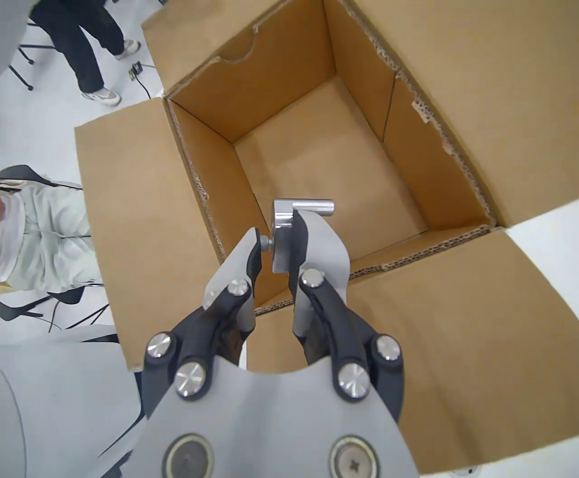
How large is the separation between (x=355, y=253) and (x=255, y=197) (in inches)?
7.88

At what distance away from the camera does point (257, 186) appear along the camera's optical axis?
1.290ft

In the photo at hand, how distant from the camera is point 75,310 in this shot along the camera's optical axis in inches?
51.74

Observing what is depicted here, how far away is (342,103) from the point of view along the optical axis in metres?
0.342

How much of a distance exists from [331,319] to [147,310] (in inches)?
8.43

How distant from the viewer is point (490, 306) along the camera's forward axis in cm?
13.3

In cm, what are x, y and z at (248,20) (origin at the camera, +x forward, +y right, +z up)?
(23.1, -3.8, 24.1)

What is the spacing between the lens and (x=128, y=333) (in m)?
0.208

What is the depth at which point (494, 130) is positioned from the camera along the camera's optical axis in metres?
0.136

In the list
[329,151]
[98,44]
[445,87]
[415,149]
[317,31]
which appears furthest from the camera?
[98,44]

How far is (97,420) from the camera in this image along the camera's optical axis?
0.927 feet

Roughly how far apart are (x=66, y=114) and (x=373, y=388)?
8.659 ft

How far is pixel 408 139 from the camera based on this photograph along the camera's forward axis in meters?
0.220

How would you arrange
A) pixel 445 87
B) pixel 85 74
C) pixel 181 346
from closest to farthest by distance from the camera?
pixel 181 346, pixel 445 87, pixel 85 74

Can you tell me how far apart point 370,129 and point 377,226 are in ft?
0.497

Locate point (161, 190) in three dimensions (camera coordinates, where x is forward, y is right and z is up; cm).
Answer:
(24.4, -13.8, 4.5)

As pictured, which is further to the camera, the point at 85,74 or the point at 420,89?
the point at 85,74

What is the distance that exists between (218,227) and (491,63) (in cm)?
27.8

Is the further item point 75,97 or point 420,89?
point 75,97

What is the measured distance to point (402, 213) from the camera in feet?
0.998

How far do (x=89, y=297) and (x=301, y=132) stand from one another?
5.477ft

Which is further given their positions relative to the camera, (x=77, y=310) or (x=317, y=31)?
(x=77, y=310)

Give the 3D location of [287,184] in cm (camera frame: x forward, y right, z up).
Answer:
(37.3, 0.8, 7.9)
